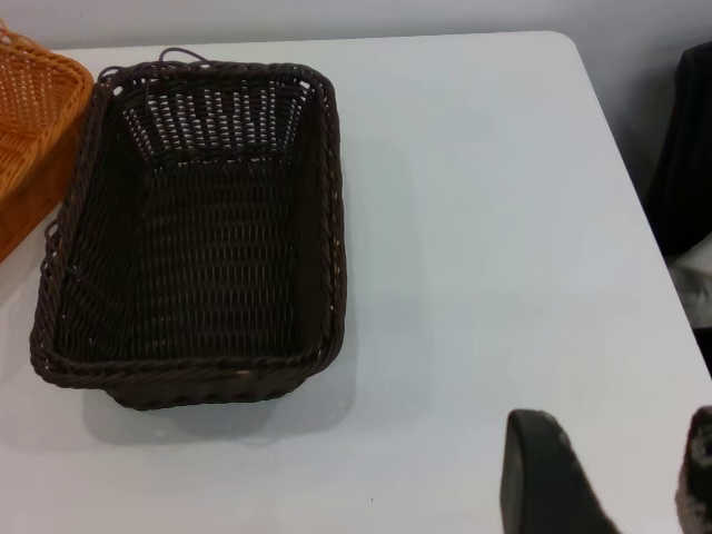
[INFO] estimated depth of the spot at (642, 118): 0.90 m
[INFO] estimated depth of the spot at (696, 517): 0.12 m
[INFO] estimated depth of the black basket at (195, 234): 0.58 m
[INFO] estimated depth of the spot at (75, 269): 0.47 m
